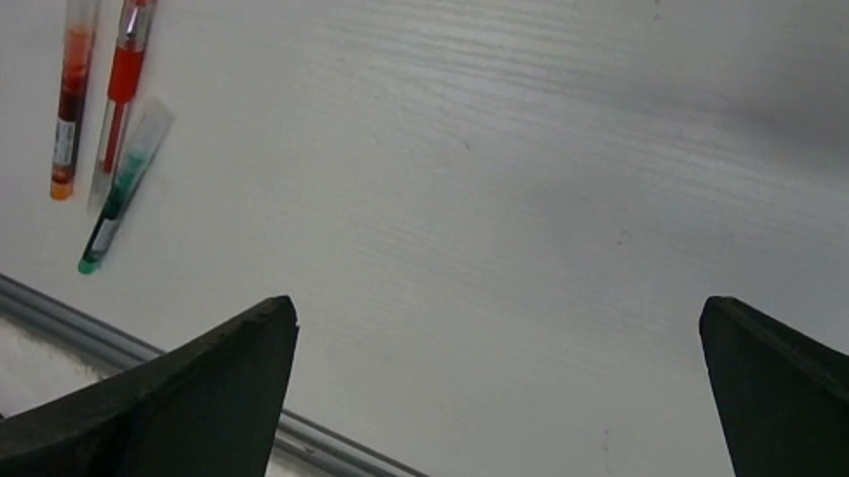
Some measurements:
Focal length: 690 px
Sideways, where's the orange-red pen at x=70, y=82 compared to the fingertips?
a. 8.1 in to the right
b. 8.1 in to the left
b.
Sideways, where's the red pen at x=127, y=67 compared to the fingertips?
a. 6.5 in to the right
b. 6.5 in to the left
b.
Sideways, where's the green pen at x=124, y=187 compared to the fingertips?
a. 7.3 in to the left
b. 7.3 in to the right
a.
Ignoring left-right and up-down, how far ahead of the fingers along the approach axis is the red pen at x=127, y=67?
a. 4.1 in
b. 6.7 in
b.
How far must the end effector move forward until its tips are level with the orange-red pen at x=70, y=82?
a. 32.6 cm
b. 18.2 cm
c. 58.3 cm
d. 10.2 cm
b.
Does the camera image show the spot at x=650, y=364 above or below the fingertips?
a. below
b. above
a.
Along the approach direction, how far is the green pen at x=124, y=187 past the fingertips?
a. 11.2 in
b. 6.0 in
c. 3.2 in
b.
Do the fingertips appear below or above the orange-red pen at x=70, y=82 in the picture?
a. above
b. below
b.
